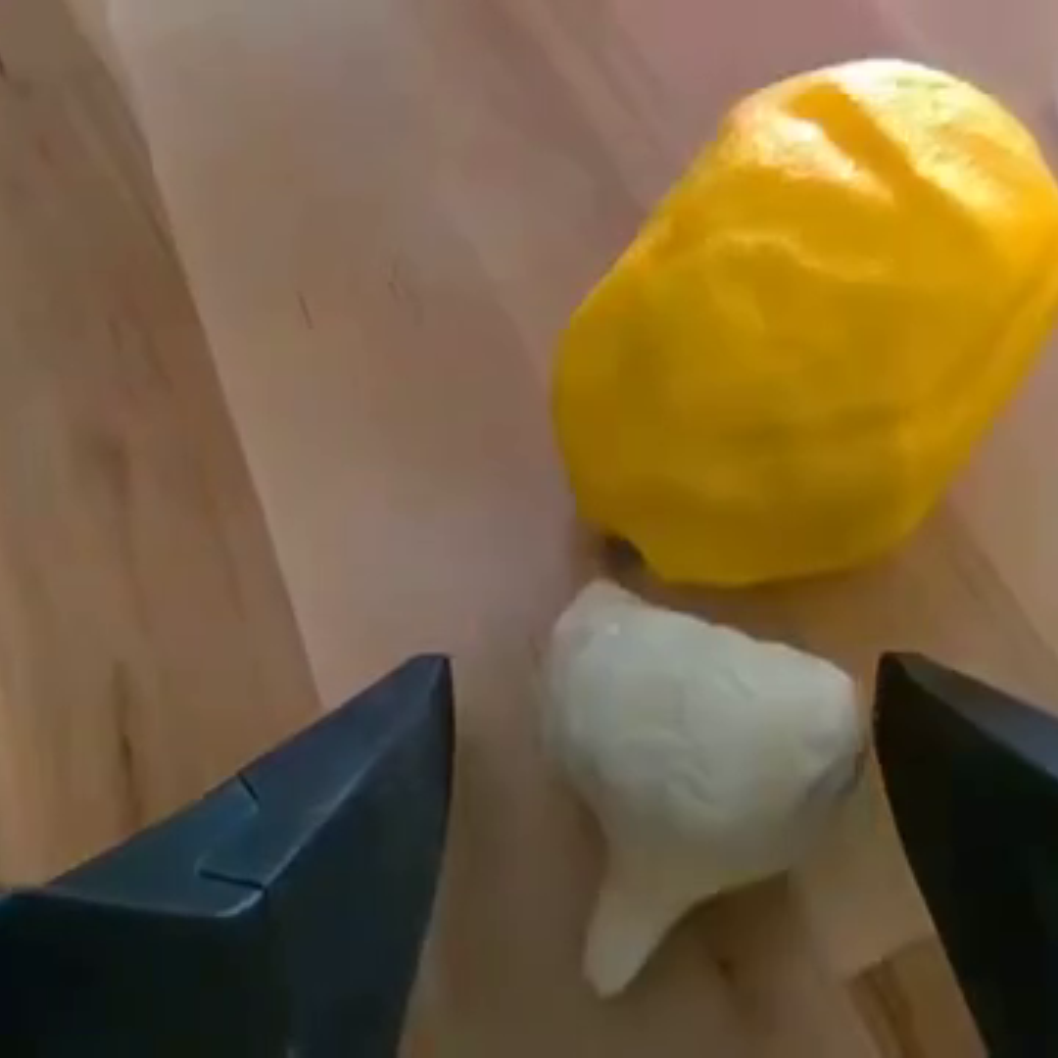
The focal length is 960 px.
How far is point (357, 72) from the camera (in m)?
0.172
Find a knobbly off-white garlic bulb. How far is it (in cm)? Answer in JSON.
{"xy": [700, 747], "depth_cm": 9.2}
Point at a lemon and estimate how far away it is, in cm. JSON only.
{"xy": [824, 318], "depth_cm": 9.3}
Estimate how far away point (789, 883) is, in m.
0.110
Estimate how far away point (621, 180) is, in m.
0.160
